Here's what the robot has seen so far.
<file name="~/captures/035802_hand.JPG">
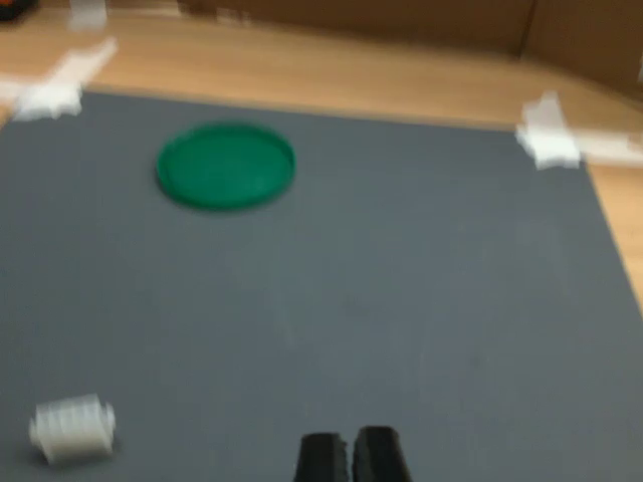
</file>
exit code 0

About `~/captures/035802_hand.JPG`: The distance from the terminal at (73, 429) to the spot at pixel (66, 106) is 10.9 inches.
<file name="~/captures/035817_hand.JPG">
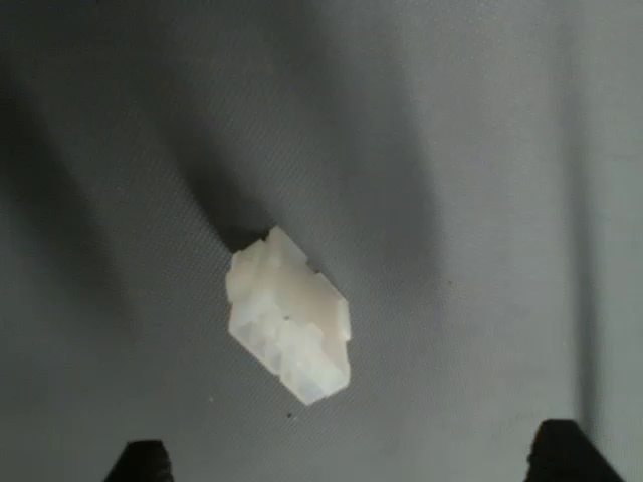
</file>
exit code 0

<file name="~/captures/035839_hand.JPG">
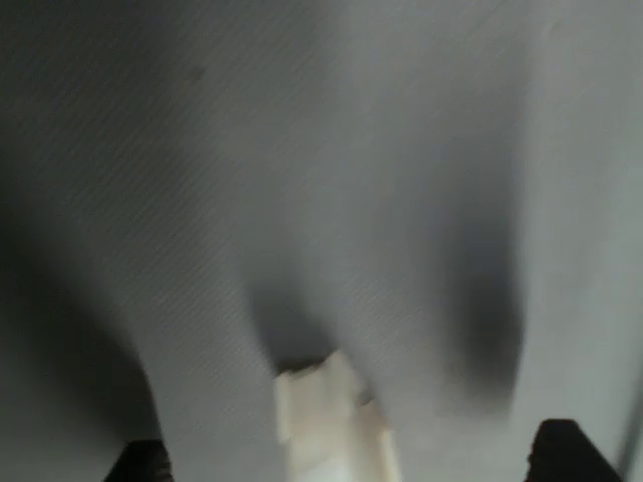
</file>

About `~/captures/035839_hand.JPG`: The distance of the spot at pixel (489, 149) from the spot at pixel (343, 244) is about 1.2 inches.
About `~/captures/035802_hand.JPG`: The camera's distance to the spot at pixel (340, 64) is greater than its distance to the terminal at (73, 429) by 10.4 inches.
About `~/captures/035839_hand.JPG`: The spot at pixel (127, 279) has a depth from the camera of 4.5 inches.
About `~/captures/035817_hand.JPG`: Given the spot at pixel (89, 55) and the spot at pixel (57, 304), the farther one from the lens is the spot at pixel (57, 304).
